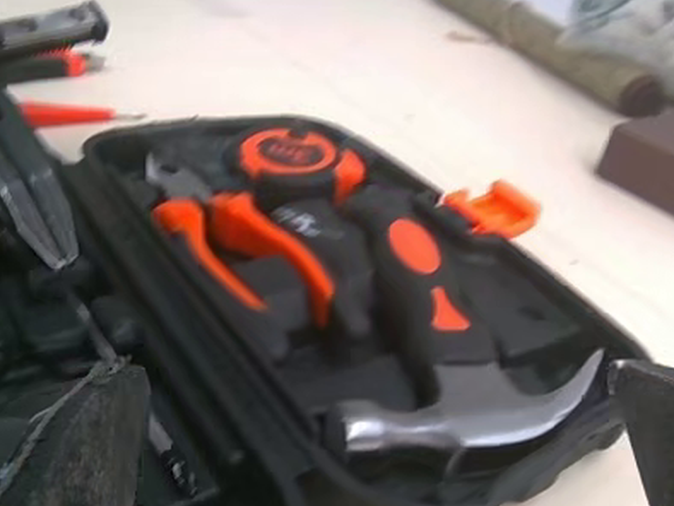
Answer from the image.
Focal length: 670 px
With the spot at (259, 395) set to zero depth, the spot at (206, 204) sits at 3.8 in.
When the spot at (233, 440) and the spot at (70, 325) are compared by camera distance, the farther is the spot at (70, 325).
From the lens, the spot at (12, 231) is about 8.9 in away.
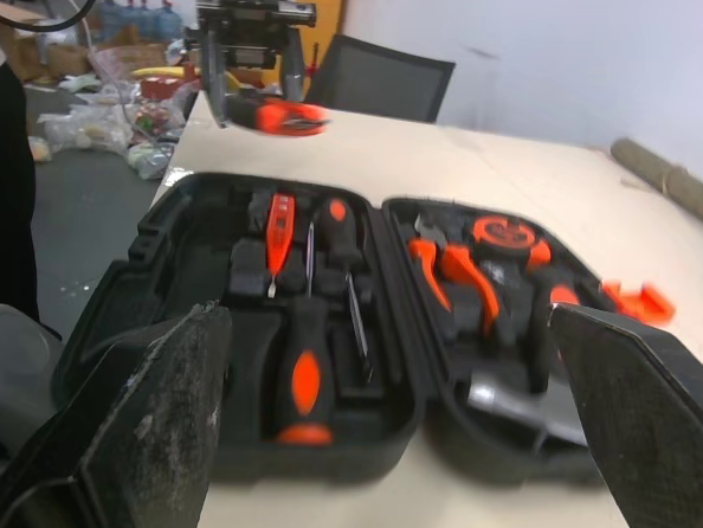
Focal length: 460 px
With the spot at (343, 264) set to zero depth, the spot at (263, 49) sits at 2.0 in.
When the spot at (495, 422) and the spot at (140, 456) are compared by camera distance, the farther is the spot at (495, 422).
From the lens, the spot at (346, 198) is about 13.8 in away.
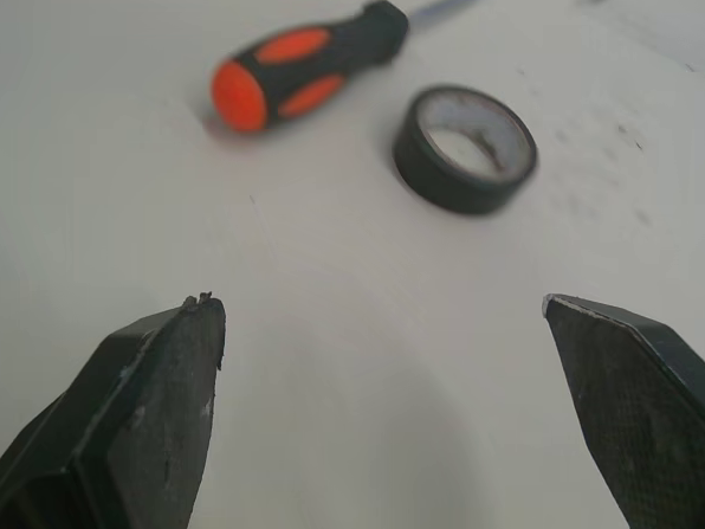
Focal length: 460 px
With the spot at (123, 340) set to zero depth, the spot at (382, 273) sits at 2.7 in.
When the spot at (673, 341) and the spot at (283, 517) are compared by camera distance, the farther is the spot at (283, 517).
From the lens, the spot at (280, 438) is about 3.9 in away.
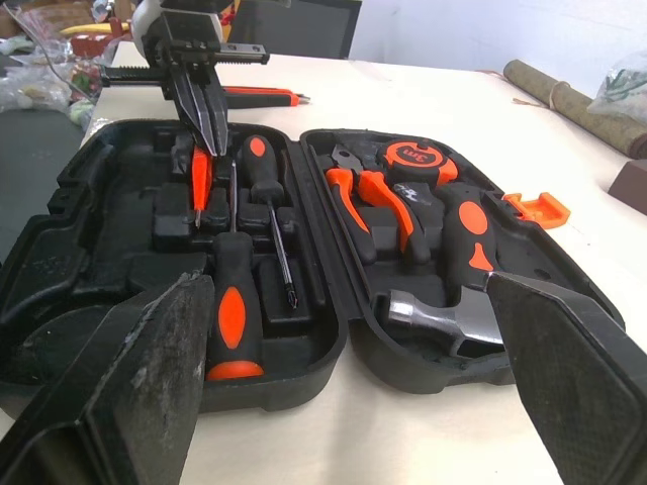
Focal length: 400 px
With the spot at (24, 382) set to zero depth, the spot at (450, 244) sits at 3.6 in.
When the spot at (345, 457) and the spot at (183, 372) are compared by camera distance, the farther is the spot at (345, 457).
From the lens, the spot at (343, 203) is about 9.8 in away.
